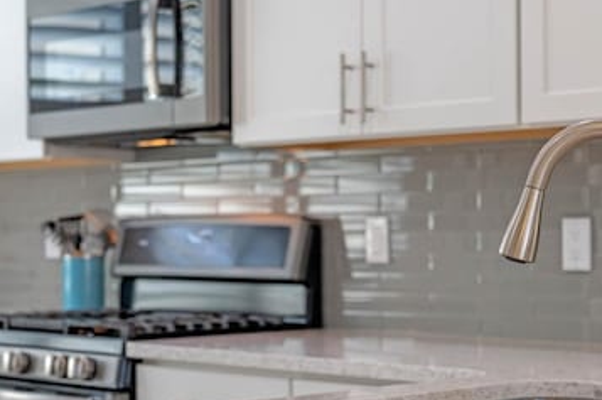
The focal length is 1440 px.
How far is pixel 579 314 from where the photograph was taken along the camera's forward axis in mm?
3270

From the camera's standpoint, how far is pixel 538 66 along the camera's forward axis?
9.66 ft

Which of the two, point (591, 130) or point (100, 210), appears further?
point (100, 210)

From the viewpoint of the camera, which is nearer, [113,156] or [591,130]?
[591,130]

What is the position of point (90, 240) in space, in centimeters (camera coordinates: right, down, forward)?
(-63, 12, 432)

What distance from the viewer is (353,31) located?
130 inches

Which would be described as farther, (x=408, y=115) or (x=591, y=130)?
(x=408, y=115)

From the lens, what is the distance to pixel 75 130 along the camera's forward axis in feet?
12.9

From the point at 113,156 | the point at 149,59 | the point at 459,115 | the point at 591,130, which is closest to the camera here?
the point at 591,130

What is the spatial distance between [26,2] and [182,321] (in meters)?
1.11

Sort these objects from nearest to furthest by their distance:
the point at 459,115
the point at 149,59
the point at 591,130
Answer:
the point at 591,130
the point at 459,115
the point at 149,59

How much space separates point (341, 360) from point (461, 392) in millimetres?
664

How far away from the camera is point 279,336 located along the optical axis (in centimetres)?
349

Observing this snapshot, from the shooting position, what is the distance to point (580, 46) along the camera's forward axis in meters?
2.89

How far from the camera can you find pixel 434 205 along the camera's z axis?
357cm

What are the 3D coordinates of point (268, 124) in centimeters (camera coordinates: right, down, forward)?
(-8, -18, 347)

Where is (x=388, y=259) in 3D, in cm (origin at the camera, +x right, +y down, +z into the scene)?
(22, 15, 366)

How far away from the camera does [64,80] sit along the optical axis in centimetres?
397

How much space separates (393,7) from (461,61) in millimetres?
237

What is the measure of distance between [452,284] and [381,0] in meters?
0.73

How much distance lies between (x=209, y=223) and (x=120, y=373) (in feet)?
2.63

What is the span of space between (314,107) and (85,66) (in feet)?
2.74

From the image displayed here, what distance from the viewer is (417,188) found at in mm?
3605
